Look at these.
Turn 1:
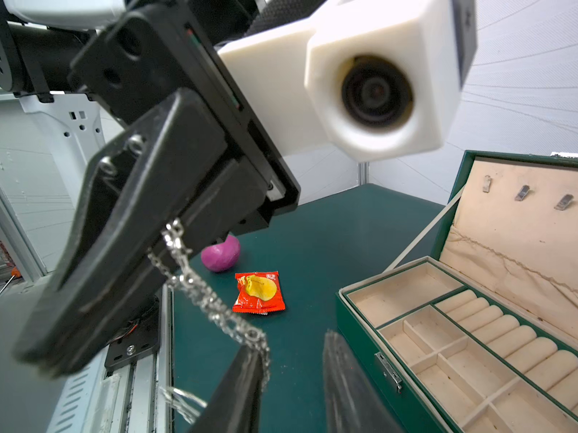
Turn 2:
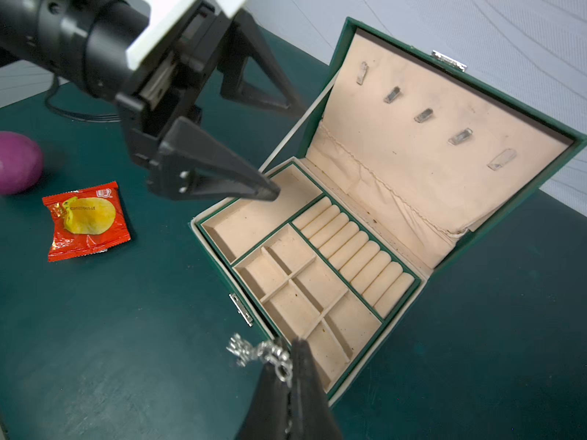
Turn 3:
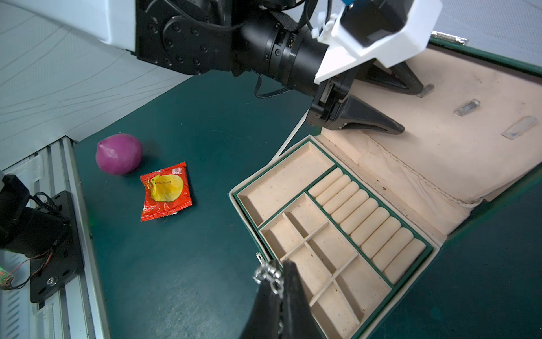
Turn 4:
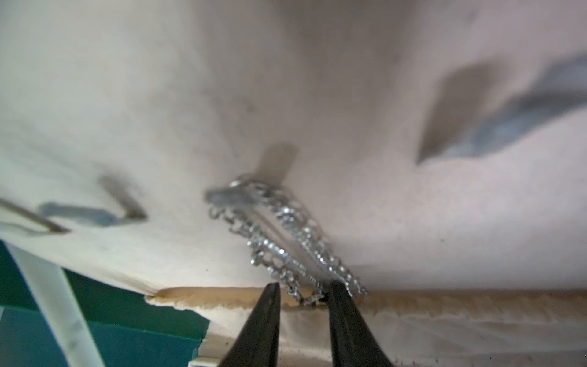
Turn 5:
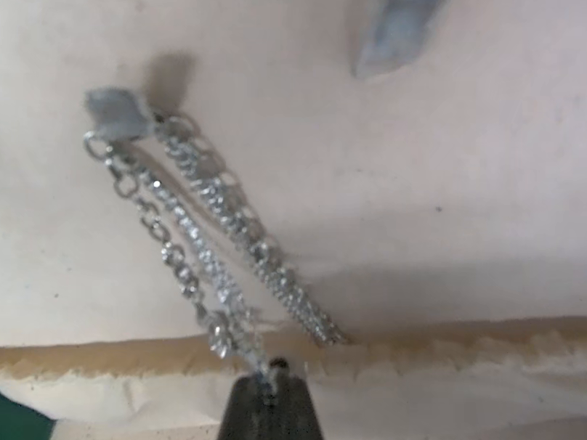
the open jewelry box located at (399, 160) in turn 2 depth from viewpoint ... 30 centimeters
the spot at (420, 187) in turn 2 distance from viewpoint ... 30 centimeters
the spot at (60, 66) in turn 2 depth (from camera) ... 13 centimeters
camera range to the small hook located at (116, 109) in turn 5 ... 7 centimeters
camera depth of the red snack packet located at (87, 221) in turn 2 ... 31 centimeters
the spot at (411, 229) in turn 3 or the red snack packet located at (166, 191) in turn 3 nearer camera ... the spot at (411, 229) in turn 3
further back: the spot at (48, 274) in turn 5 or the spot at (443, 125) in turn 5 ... the spot at (48, 274) in turn 5
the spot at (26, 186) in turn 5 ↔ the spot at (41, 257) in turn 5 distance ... 2 centimeters
